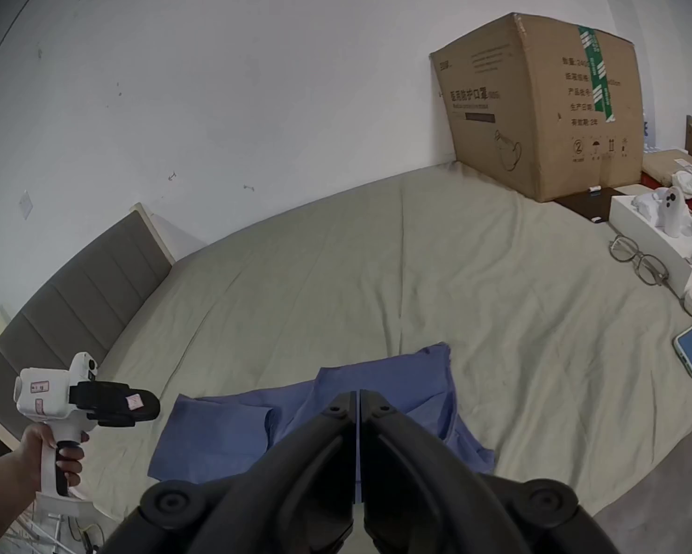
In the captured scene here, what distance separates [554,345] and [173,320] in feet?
2.898

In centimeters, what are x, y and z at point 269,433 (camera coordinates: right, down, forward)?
(-10.2, 20.4, 30.1)

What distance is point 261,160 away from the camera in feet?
3.393

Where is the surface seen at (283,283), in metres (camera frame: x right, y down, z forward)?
(-0.148, 0.014, 0.617)

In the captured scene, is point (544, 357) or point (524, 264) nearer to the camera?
point (544, 357)

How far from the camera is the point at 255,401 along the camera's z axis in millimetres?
352

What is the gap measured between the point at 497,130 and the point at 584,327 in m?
0.643

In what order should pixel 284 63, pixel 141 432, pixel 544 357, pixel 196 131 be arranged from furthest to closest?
1. pixel 196 131
2. pixel 284 63
3. pixel 141 432
4. pixel 544 357

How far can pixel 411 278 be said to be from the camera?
1.557 feet

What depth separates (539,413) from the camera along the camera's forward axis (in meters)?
0.213

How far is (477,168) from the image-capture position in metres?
0.878

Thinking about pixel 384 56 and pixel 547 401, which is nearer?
pixel 547 401

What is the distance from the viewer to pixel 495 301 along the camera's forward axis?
1.195ft

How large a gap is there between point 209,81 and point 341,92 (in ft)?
1.854

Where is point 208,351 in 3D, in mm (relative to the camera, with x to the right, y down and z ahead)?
(-288, 154, 493)

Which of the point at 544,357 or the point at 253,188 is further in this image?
the point at 253,188

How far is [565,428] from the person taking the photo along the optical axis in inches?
7.24

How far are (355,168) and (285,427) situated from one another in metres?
1.027

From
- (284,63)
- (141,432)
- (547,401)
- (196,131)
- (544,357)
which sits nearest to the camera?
(547,401)

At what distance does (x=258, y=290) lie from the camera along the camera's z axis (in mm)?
630

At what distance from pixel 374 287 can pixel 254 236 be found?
27.11 inches

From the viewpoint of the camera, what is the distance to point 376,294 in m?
0.469

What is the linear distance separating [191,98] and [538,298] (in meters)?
1.347
